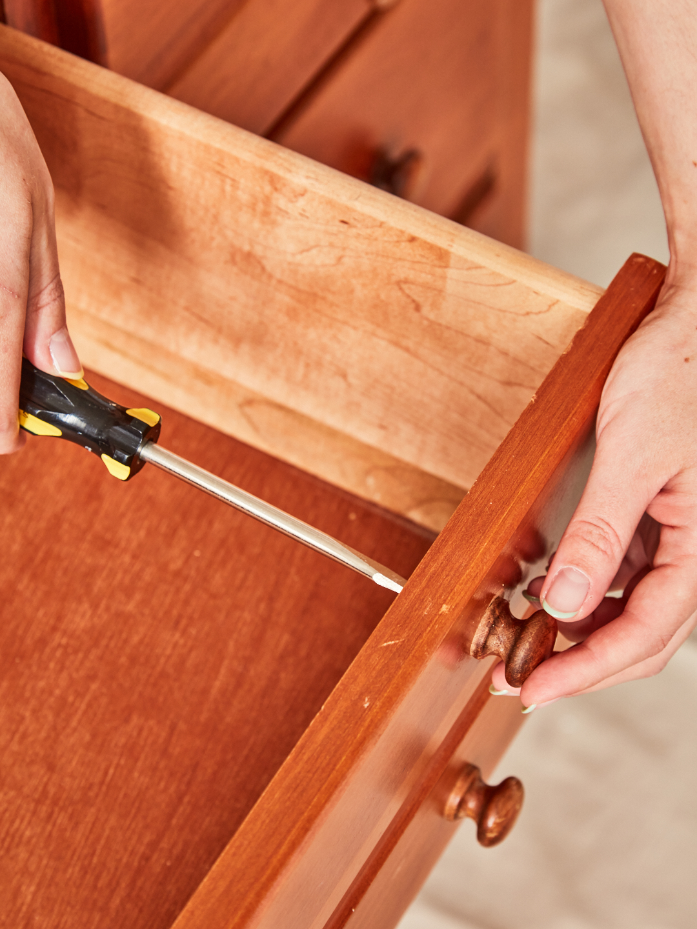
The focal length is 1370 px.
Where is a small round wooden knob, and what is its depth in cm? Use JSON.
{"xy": [514, 639], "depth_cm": 41.7}
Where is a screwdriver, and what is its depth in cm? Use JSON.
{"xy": [141, 447], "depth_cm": 45.4}
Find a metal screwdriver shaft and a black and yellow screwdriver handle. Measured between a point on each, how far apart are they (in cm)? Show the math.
Metal screwdriver shaft: at (270, 515), depth ~ 44.6 cm
Black and yellow screwdriver handle: at (84, 419), depth ~ 45.7 cm
Offset across the image ~ 7.0 cm
Depth offset = 45.7 - 44.6 = 1.1 cm
Straight-line distance = sqrt(offset across the image**2 + depth offset**2) = sqrt(7.0**2 + 1.1**2) = 7.1 cm
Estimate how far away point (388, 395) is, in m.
0.540
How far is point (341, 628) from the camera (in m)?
0.558
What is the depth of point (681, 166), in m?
0.507
